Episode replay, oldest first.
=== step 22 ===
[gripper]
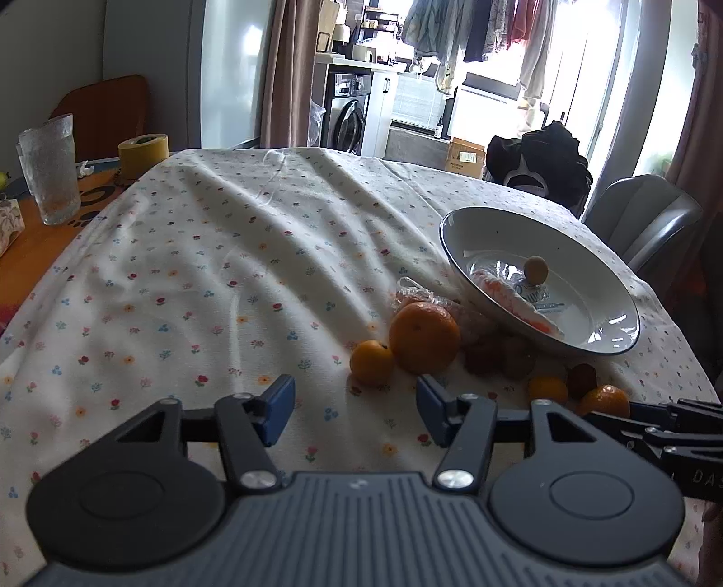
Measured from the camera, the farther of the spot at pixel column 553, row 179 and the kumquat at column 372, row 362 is the spot at pixel column 553, row 179.
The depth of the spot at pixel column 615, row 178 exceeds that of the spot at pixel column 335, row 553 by 918 millimetres.
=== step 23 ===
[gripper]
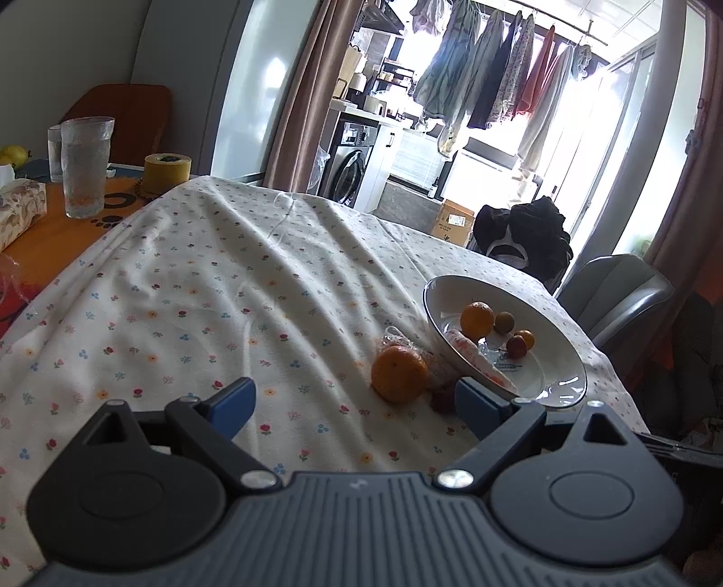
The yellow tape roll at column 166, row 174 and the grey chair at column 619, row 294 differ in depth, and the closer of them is the yellow tape roll.
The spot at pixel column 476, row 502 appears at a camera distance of 51 millimetres.
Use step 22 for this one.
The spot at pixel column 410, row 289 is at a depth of 226 millimetres.
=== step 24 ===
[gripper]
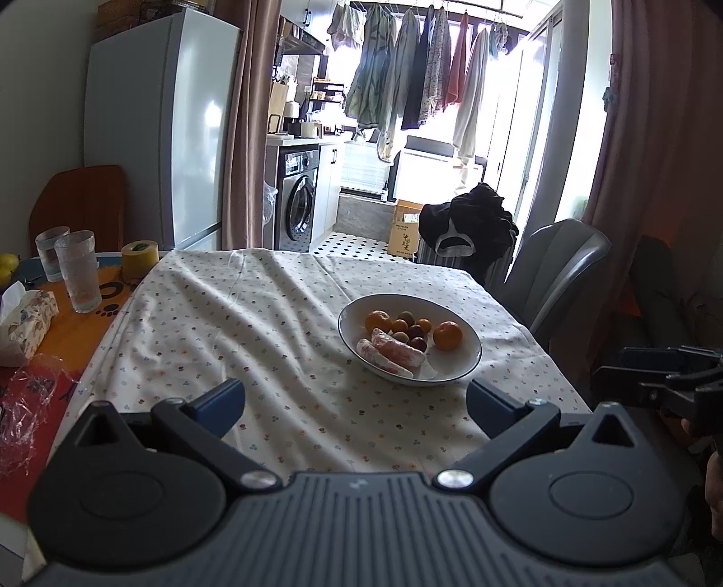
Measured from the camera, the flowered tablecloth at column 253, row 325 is 456 millimetres away.
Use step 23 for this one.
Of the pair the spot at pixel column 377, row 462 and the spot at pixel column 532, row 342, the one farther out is the spot at pixel column 532, row 342.
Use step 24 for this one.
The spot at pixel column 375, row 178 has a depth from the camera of 2890 millimetres.
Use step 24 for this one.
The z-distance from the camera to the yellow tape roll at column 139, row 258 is 536 millimetres.
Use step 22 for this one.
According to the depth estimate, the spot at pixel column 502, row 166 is 1112 millimetres from the camera.
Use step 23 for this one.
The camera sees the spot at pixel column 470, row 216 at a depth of 2369 millimetres.
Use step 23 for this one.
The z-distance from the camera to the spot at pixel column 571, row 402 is 246 millimetres.
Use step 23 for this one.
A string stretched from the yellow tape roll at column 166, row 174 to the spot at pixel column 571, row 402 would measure 576 millimetres.
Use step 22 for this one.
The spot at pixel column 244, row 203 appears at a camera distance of 305 millimetres.
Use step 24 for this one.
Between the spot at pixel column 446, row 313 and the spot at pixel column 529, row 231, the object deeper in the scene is the spot at pixel column 529, row 231.
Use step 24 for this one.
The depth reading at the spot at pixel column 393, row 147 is 2127 millimetres.
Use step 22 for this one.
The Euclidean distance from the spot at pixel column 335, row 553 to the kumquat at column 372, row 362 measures 136 millimetres.
